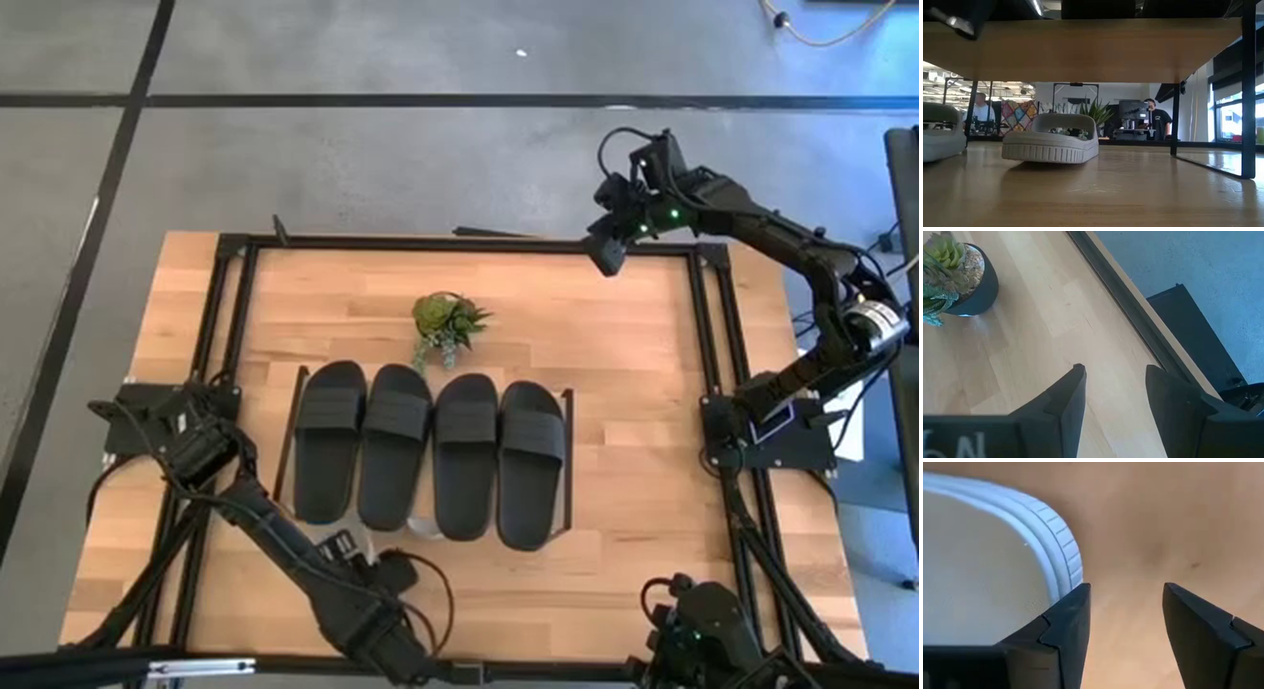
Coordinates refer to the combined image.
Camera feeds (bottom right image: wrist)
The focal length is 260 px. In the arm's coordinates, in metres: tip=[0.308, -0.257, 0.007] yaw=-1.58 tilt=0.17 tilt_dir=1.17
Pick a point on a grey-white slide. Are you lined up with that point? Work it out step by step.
Grey-white slide: pixel (958, 554)
Going straight down, the gripper lands at: (1122, 582)
Offset right in the picture ≈ -0.083 m
Offset up in the picture ≈ 0.010 m
Picture right, in the arm's axes = (cos(yaw), sin(yaw)) = (cos(-1.58), sin(-1.58)) = (-0.009, -1.000)
Picture up, in the arm's axes = (-sin(yaw), cos(yaw)) = (1.000, -0.009)
Move = offset right * picture right + offset up * picture up = -0.083 * (-0.009, -1.000) + 0.010 * (1.000, -0.009) = (0.011, 0.083) m
New position = tip + move = (0.308, -0.257) + (0.011, 0.083) = (0.319, -0.174) m
Distance to move = sqrt(0.011^2 + 0.083^2) = 0.084 m
Lined up (within 0.02 m)? 0.084 >= 0.02, so no
